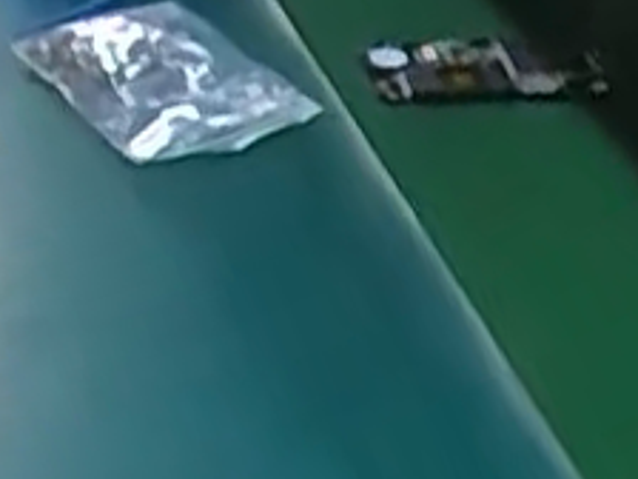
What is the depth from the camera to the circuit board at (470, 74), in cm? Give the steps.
Opposite edges: (365, 71), (602, 68)
Actual size parallel to the image plane ~ 12.6 cm
Size in the image = sqrt((602 - 365)**2 + (71 - 68)**2) = 237 px
Focal length ~ 1720 px
Depth = focal length * actual size / size in the image = 1720 * 12.6 / 237 = 91.4 cm
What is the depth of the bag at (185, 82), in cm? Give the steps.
Opposite edges: (13, 49), (320, 112)
Actual size parallel to the image plane ~ 15.5 cm
Size in the image = sqrt((320 - 13)**2 + (112 - 49)**2) = 313 px
Depth = focal length * actual size / size in the image = 1720 * 15.5 / 313 = 85.2 cm
